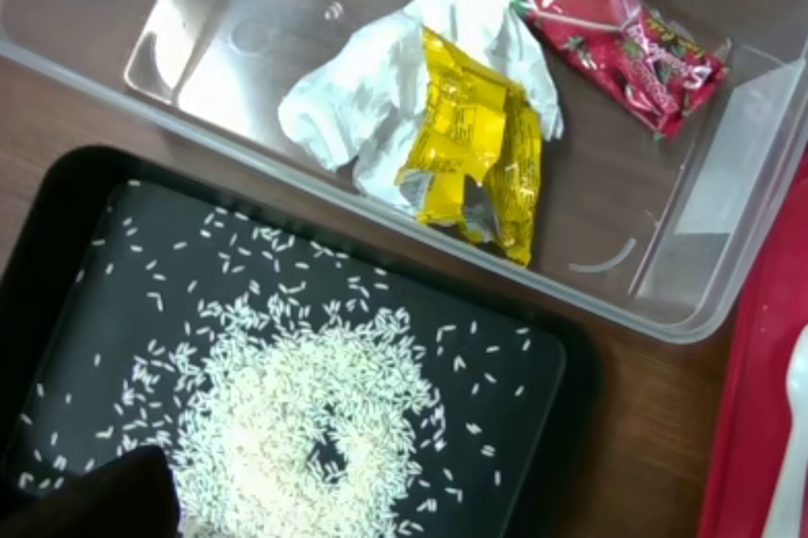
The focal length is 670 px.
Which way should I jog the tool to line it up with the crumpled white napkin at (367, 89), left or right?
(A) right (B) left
(B) left

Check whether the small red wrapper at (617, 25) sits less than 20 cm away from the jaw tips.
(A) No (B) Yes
(A) No

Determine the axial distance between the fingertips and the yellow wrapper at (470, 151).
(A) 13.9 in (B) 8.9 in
(B) 8.9 in

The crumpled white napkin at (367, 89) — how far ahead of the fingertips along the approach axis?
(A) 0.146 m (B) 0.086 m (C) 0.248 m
(C) 0.248 m

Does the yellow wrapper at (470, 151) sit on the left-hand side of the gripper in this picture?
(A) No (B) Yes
(B) Yes

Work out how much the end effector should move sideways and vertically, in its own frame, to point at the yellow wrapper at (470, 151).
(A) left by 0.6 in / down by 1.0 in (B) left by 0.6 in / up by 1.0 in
(A) left by 0.6 in / down by 1.0 in

